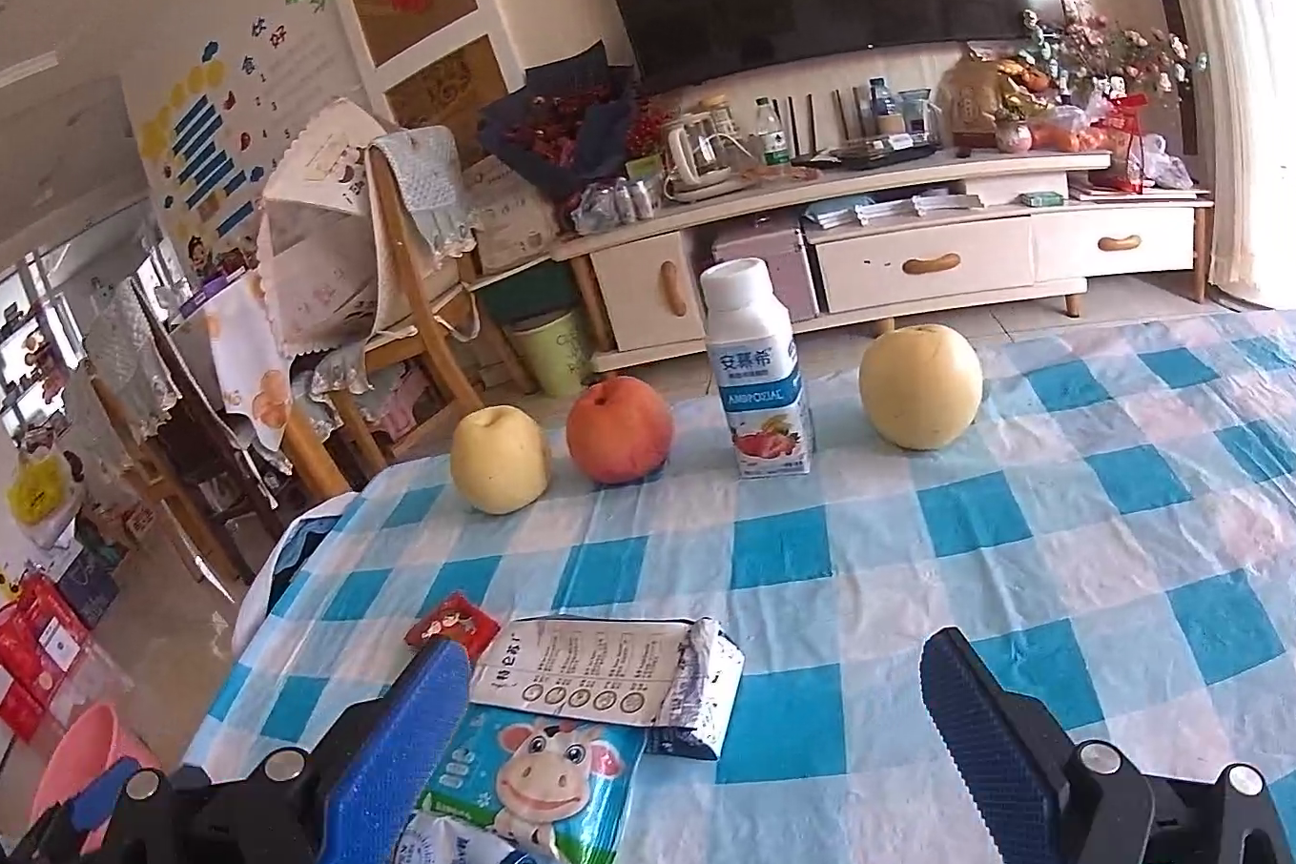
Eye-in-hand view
Of the statements the small red packet at column 455, row 619 is nearer or the cow packet at column 545, row 782 is nearer, regarding closeness to the lens, which one holds?
=> the cow packet is nearer
With image rows numbered from the top starting at zero, is the row number of the red apple at column 619, row 429 larger than that of the small red packet at column 455, row 619?
=> no
